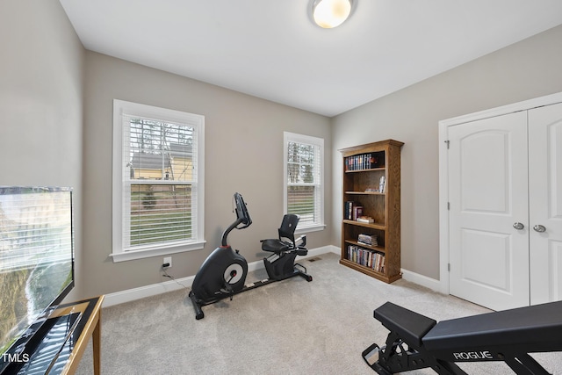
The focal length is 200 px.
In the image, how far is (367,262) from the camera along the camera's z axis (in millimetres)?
3082

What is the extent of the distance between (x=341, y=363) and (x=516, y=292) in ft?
6.40

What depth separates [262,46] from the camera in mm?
2082

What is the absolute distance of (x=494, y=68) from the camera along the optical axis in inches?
83.7

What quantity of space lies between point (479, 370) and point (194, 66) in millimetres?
3781

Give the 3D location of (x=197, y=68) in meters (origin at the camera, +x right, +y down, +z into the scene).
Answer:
(-1.01, -1.44, 2.43)

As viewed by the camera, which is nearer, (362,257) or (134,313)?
(134,313)

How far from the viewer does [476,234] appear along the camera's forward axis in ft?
7.42

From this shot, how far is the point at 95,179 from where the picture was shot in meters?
2.13

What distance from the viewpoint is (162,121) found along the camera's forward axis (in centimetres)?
247

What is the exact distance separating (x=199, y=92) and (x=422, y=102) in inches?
117

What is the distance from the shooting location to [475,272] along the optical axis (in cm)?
225

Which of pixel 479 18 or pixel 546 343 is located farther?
pixel 479 18

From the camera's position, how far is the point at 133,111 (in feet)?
7.55

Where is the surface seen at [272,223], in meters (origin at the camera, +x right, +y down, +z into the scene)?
(-0.14, 0.59, 3.33)

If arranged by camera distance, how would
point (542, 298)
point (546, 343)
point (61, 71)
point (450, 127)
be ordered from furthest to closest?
point (450, 127) → point (542, 298) → point (61, 71) → point (546, 343)

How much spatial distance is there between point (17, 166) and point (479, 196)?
3.83m

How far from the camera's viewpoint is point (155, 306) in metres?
2.18

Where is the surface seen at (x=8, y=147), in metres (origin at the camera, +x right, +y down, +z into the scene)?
(-1.42, -0.21, 1.05)

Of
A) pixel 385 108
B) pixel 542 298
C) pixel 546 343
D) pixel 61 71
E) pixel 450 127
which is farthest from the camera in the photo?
pixel 385 108

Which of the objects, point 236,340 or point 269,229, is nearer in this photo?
point 236,340

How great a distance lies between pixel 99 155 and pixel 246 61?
74.4 inches

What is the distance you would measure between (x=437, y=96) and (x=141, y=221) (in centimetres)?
393
